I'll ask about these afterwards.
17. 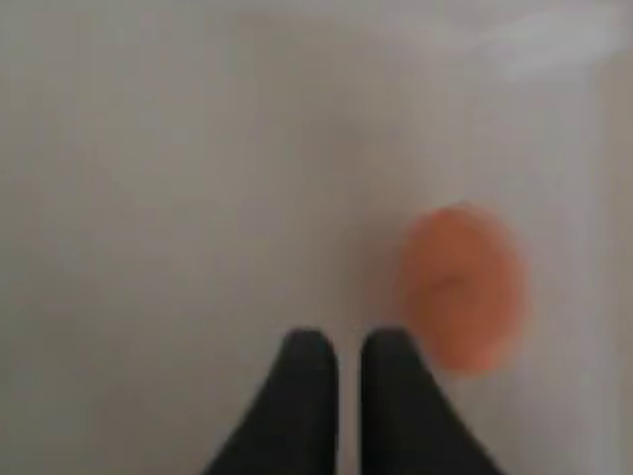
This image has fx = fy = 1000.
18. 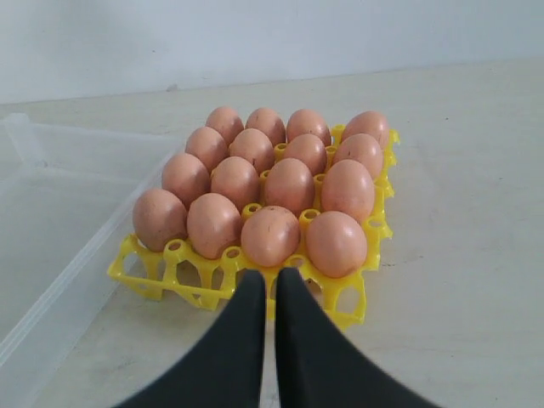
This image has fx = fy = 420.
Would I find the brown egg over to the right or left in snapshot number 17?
Right.
